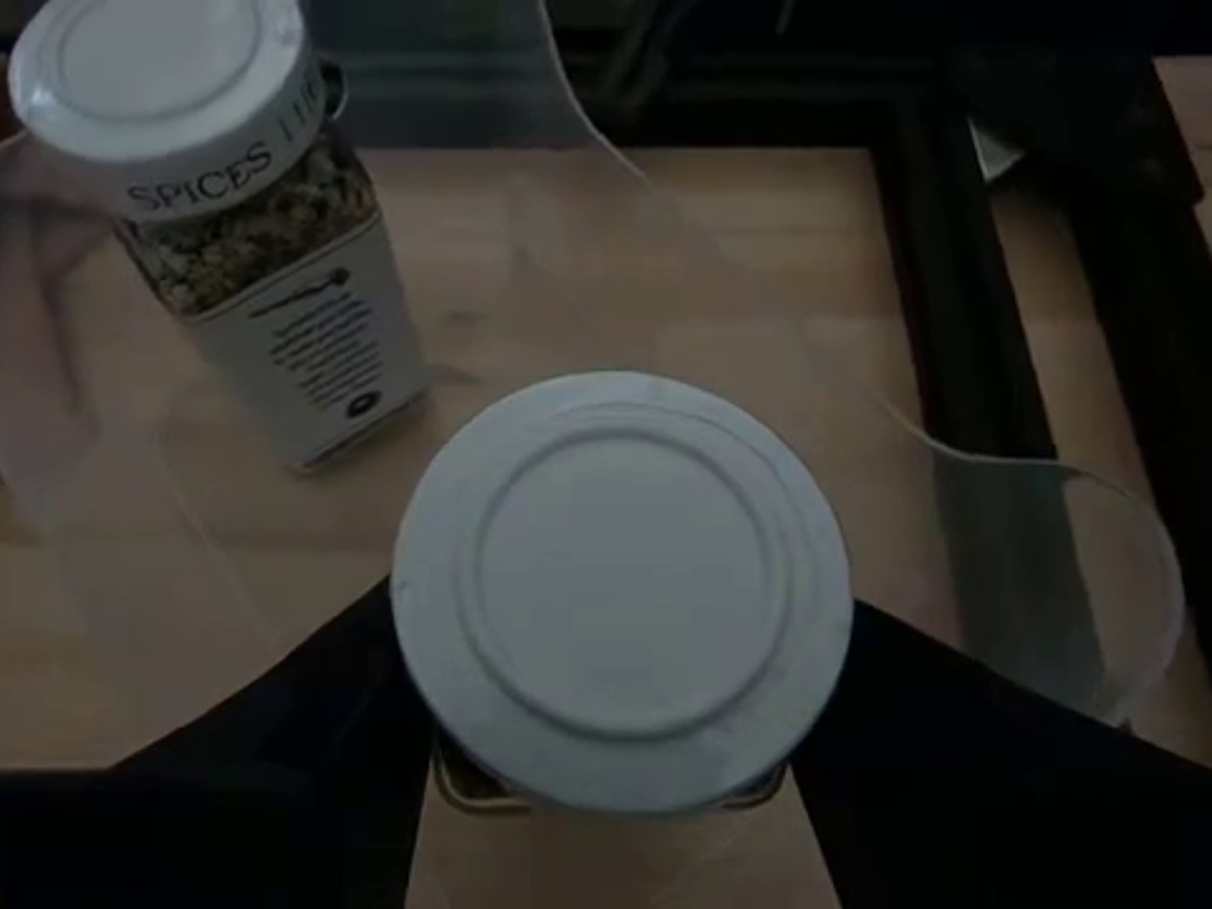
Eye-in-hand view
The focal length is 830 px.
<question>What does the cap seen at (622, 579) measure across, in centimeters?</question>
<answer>4.5</answer>
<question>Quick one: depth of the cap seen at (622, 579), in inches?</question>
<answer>3.2</answer>
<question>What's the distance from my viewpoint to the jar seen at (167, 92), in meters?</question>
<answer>0.122</answer>
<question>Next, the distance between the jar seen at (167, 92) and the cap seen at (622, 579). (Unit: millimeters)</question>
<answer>101</answer>
